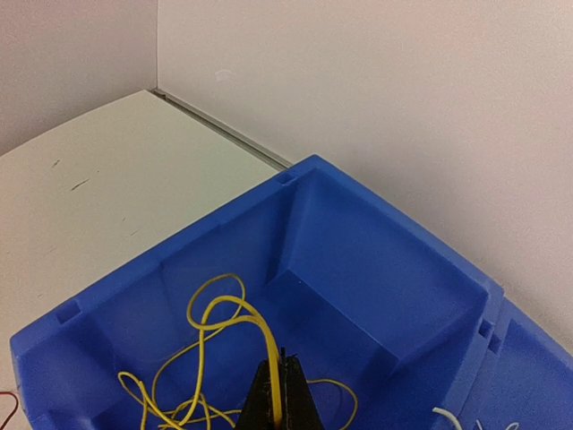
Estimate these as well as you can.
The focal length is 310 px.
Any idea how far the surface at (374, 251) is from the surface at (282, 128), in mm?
Roughly 244 millimetres in a straight line.
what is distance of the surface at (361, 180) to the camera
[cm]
That's 35.4 centimetres.
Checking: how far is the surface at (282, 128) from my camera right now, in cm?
Estimated at 38.6 centimetres.
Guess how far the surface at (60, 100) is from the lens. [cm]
35.7 centimetres.
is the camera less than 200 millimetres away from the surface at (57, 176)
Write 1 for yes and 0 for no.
0
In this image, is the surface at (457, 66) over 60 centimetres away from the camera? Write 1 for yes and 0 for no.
0
